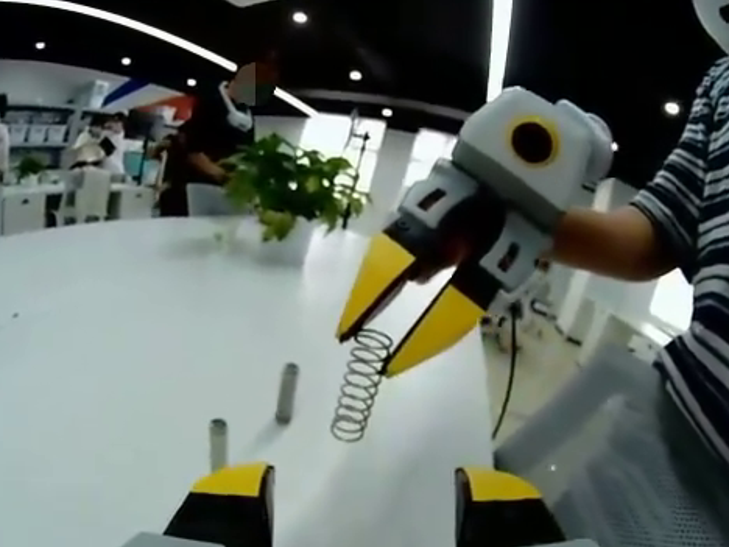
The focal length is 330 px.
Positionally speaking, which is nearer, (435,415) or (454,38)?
(435,415)

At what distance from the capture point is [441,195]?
0.576 feet

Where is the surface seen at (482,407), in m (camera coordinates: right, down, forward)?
(0.148, 0.164, 0.369)

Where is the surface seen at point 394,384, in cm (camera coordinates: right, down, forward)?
(3.7, 13.4, 38.4)

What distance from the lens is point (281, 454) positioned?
227mm

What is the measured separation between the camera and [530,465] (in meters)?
0.251

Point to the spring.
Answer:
(360, 384)

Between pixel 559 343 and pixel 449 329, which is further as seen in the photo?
pixel 559 343

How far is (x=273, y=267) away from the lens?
2.588 ft

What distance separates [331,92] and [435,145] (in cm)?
178.9

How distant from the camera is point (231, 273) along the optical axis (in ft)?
2.180

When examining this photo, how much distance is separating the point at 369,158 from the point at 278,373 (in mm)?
4926

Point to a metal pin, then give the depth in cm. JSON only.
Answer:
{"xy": [285, 391], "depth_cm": 26.0}

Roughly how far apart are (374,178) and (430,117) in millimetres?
1309

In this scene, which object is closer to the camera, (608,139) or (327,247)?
(608,139)

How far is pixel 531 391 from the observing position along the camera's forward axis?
84.95 inches

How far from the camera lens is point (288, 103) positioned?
16.271 feet

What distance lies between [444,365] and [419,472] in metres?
0.244

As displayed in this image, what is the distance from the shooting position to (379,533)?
17.0 cm
